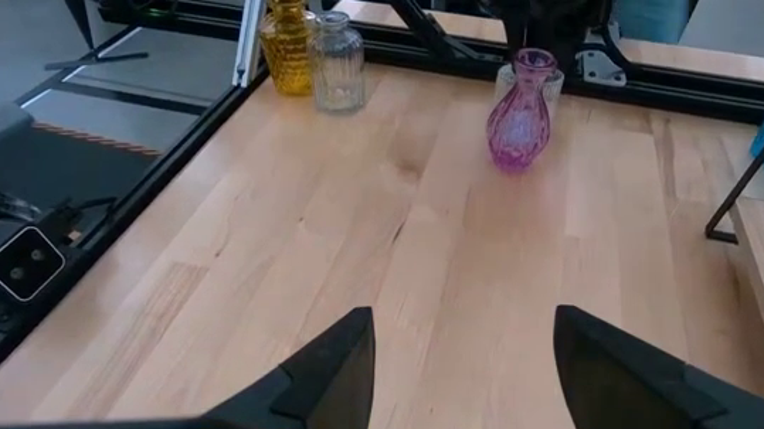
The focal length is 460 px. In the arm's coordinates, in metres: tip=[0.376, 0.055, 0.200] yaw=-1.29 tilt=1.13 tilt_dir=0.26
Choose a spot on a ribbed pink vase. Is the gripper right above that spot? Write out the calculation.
Ribbed pink vase: at (519, 118)
Where the gripper would land: below the picture
Error right in the picture ≈ 0.091 m
Error up in the picture ≈ 0.338 m
Picture right, in the arm's axes = (cos(yaw), sin(yaw)) = (cos(-1.29), sin(-1.29)) = (0.277, -0.961)
Picture up, in the arm's axes = (-sin(yaw), cos(yaw)) = (0.961, 0.277)
Move = error right · picture right + error up · picture up = 0.091 · (0.277, -0.961) + 0.338 · (0.961, 0.277) = (0.350, 0.006) m
Target = tip + move = (0.376, 0.055) + (0.350, 0.006) = (0.726, 0.061) m
Length of the move = √(0.350² + 0.006²) = 0.350 m
Lined up (within 0.02 m)? 0.350 ≥ 0.02, so no
